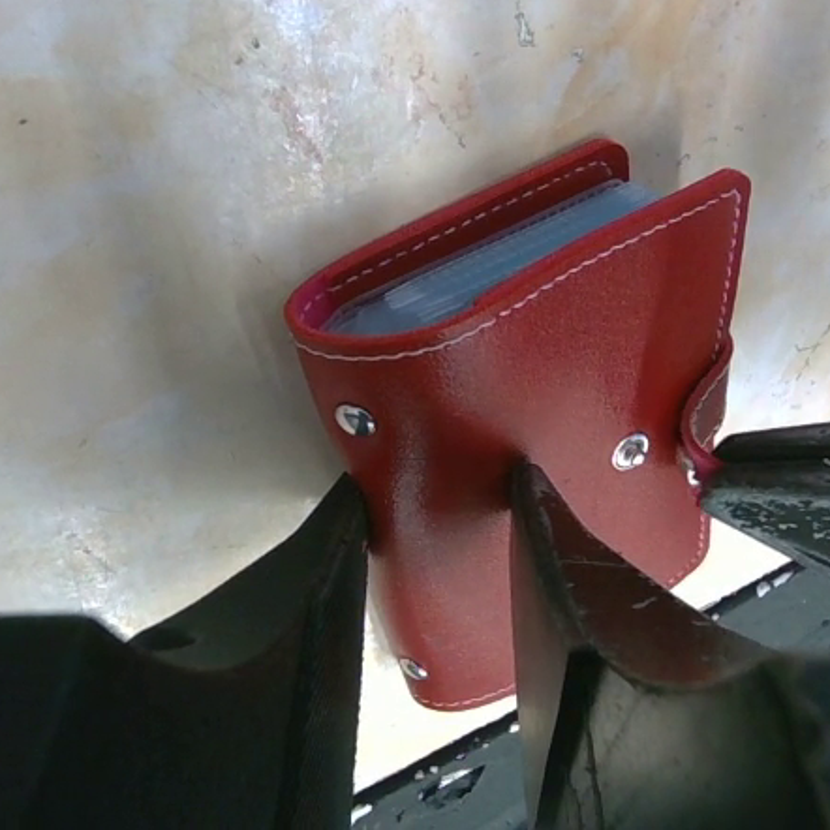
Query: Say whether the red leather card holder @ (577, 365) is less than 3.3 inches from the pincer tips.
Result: yes
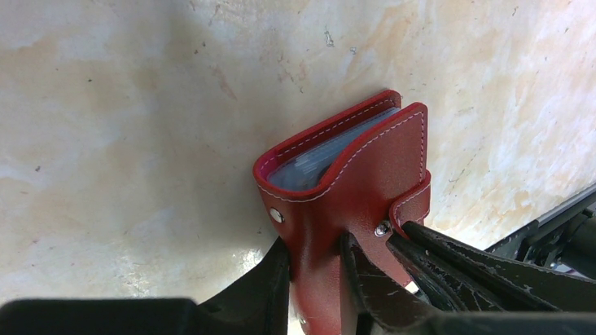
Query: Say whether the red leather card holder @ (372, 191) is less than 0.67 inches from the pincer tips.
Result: no
